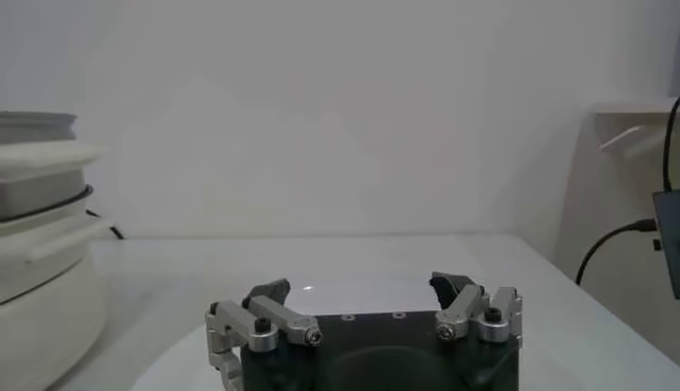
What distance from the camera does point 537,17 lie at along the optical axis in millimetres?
521

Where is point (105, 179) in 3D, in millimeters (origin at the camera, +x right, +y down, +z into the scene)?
(-435, -42, 635)

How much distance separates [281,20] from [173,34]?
17.7 cm

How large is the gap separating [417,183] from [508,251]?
181 mm

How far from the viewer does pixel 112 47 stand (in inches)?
22.46

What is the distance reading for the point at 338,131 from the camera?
0.587 metres

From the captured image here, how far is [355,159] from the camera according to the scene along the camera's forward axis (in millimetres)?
600

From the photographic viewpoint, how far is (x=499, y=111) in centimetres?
56.3

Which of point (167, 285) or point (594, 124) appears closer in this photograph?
point (167, 285)

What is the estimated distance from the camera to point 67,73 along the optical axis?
1.924 ft

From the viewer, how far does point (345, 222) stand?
0.634 m

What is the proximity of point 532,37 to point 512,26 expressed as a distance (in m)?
0.036

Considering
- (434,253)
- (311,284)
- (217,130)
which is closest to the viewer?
(311,284)

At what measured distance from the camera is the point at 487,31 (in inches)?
20.89

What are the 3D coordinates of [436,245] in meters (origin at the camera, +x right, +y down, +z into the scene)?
(0.153, 0.072, 0.576)

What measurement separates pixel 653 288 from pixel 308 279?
1.829 ft

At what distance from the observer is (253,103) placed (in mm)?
582

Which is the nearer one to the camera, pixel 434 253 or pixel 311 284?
pixel 311 284

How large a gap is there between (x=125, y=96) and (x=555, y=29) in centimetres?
69.9

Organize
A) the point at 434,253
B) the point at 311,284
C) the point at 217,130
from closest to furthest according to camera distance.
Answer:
the point at 311,284, the point at 434,253, the point at 217,130

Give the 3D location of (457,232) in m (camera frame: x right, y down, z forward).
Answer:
(0.204, 0.053, 0.626)

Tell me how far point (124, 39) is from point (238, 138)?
0.782 feet

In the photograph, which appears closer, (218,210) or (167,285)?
(167,285)
